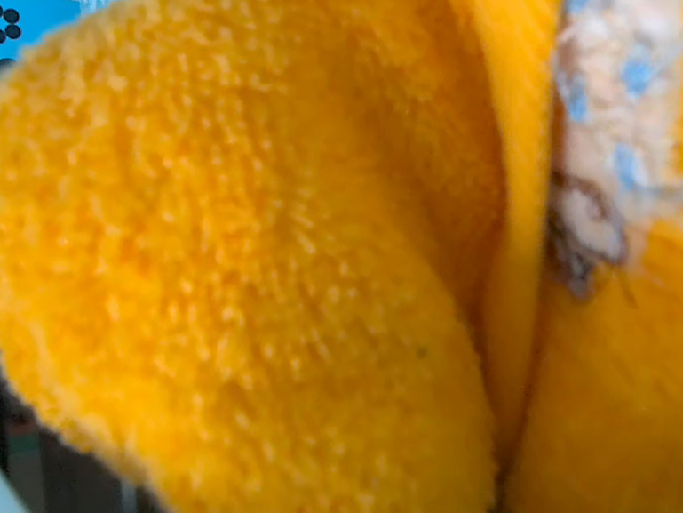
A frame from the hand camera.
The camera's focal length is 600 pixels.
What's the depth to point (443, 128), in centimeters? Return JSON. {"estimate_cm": 6.3}
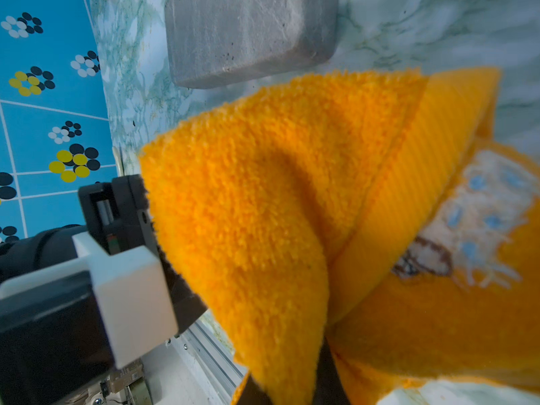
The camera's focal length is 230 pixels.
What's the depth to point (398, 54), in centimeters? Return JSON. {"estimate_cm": 10.9}
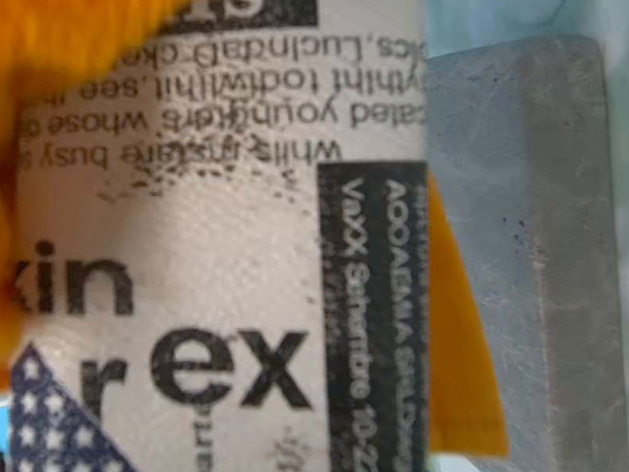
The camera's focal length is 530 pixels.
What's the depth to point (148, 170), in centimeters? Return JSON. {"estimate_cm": 6.1}
